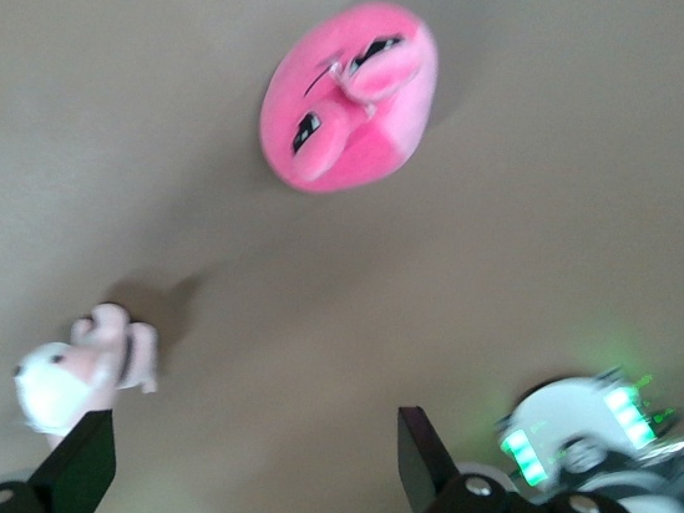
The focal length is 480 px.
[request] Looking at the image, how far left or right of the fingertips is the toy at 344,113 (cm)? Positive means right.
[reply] +5.6
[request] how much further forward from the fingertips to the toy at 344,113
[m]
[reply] 0.225
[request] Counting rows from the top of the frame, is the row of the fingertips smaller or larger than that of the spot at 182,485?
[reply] smaller
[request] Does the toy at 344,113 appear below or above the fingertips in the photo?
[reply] above
